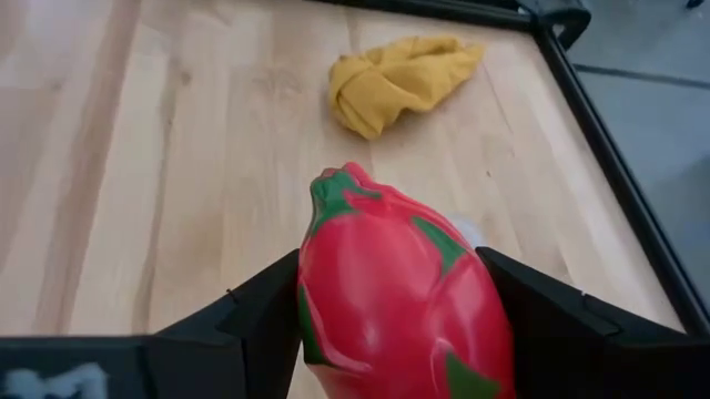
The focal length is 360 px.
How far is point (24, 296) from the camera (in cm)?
23.9
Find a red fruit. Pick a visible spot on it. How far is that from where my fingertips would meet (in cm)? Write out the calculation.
Where the fingertips would meet: pixel (390, 262), depth ≈ 10.9 cm
Red fruit: pixel (407, 338), depth ≈ 6.6 cm
Ahead = object depth − fingertip depth = 6.6 − 10.9 = -4.3 cm
Right of the fingertips ≈ -0.1 cm
Down from the fingertips ≈ 0.7 cm
Distance = √(ahead² + right² + down²) = √((-4.3)² + (-0.1)² + 0.7²) = 4.4 cm
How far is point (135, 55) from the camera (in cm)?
35.3
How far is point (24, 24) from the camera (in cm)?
33.8
